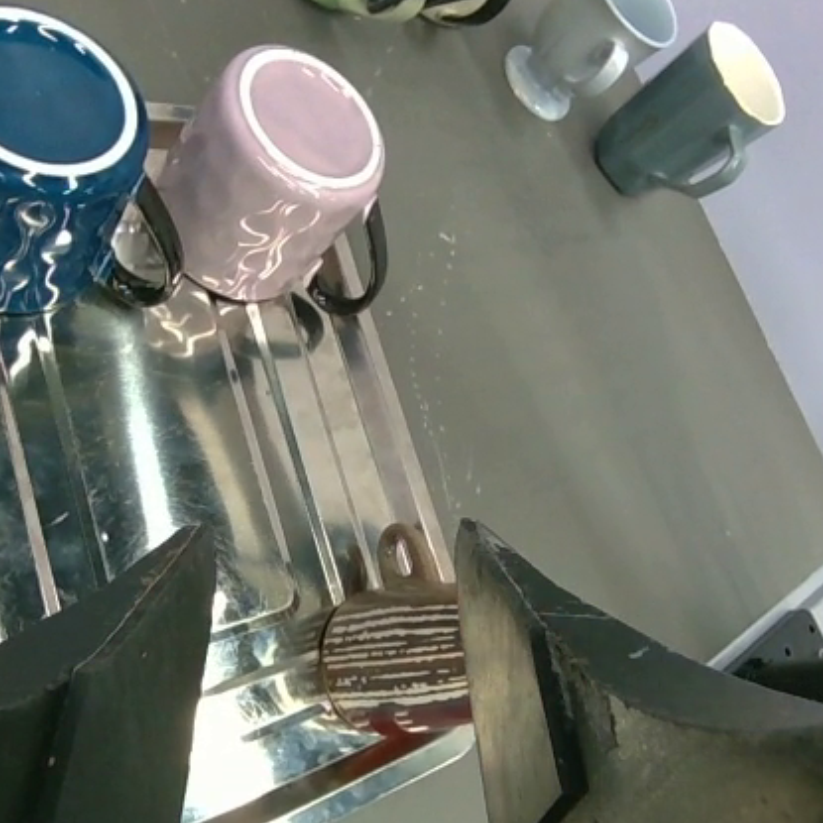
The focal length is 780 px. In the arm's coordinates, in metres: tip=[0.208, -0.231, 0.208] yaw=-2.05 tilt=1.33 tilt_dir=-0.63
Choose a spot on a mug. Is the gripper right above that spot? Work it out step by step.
Mug: at (24, 125)
Spot straight below the gripper: (83, 664)
Error right in the picture ≈ -0.063 m
Error up in the picture ≈ 0.163 m
Picture right, in the arm's axes = (cos(yaw), sin(yaw)) = (cos(-2.05), sin(-2.05)) = (-0.461, -0.887)
Picture up, in the arm's axes = (-sin(yaw), cos(yaw)) = (0.887, -0.461)
Move = error right × picture right + error up × picture up = -0.063 × (-0.461, -0.887) + 0.163 × (0.887, -0.461) = (0.174, -0.019) m
Target = tip + move = (0.208, -0.231) + (0.174, -0.019) = (0.382, -0.250) m
Distance to move = √(0.174² + (-0.019)²) = 0.175 m
Lined up (within 0.02 m)? 0.175 ≥ 0.02, so no
